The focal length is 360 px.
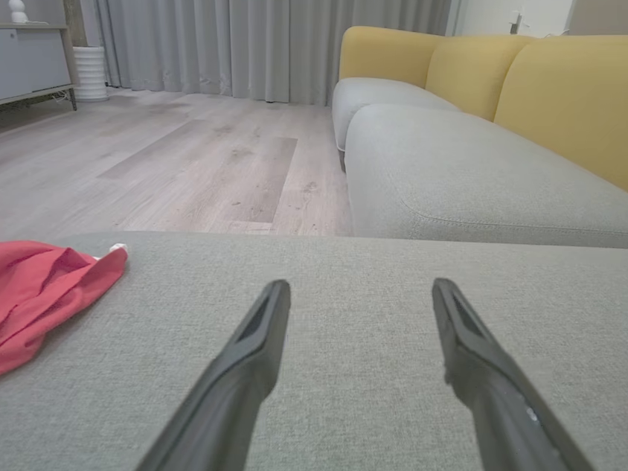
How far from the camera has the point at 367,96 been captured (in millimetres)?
1735

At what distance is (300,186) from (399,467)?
1455mm

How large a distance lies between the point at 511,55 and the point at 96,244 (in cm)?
166.0

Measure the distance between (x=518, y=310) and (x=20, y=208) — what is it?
149.5cm

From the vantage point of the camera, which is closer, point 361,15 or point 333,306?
point 333,306

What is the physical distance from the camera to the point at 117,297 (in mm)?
293

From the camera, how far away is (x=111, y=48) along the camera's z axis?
3377 millimetres

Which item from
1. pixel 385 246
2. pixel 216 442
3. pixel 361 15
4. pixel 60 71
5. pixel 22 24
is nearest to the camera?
pixel 216 442

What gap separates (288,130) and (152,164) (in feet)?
3.411

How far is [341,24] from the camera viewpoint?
3260 mm

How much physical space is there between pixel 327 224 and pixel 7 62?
1918 millimetres

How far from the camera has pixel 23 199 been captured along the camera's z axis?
4.355 ft

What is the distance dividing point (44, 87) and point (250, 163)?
1407 millimetres

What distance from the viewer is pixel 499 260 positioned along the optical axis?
357 mm

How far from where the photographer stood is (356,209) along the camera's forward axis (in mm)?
998

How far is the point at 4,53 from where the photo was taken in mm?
1963

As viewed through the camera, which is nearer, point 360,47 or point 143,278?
point 143,278

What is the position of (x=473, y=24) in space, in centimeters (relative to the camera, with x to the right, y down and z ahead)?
(115.8, -153.8, 260.3)

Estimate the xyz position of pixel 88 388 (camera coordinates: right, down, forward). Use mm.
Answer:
(-128, 87, 213)

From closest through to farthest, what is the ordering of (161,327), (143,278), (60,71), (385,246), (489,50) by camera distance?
1. (161,327)
2. (143,278)
3. (385,246)
4. (489,50)
5. (60,71)

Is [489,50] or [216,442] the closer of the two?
[216,442]

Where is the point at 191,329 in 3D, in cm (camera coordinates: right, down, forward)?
(-8.3, 6.5, 25.4)

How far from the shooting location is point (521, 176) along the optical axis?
2.201 ft
